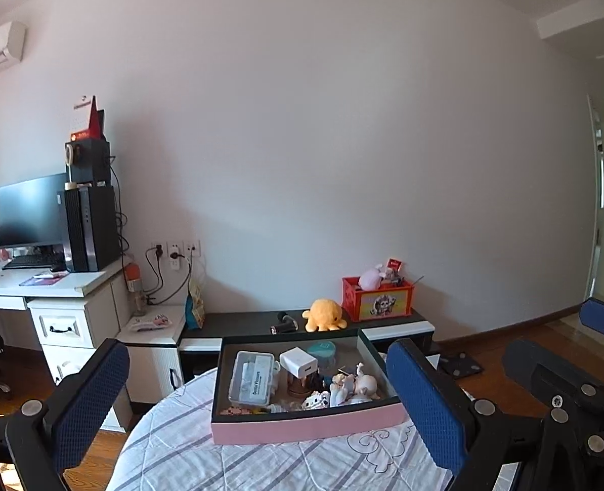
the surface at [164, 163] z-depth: 1.38 m
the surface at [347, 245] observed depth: 1.62 m
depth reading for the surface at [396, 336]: 1.32 m
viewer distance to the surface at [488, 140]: 1.69 m
